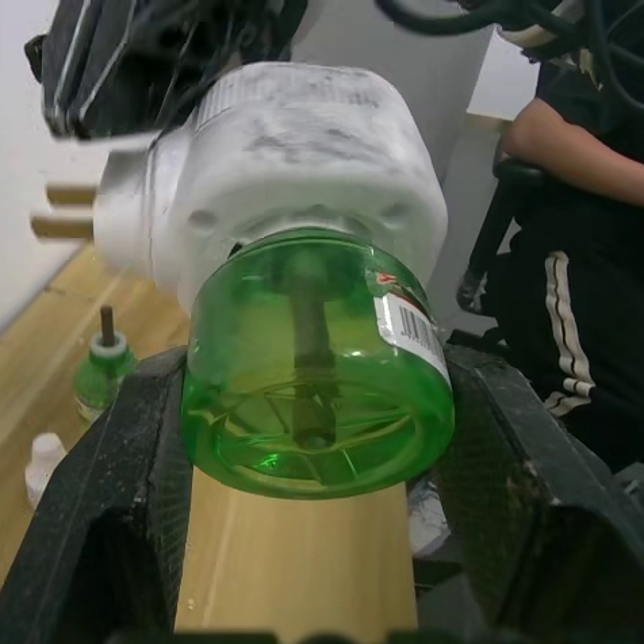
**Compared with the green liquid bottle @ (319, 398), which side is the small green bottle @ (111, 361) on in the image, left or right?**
left

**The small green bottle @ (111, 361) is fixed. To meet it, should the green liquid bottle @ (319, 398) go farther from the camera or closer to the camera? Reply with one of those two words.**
farther

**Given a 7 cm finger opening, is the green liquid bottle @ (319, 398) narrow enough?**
Yes

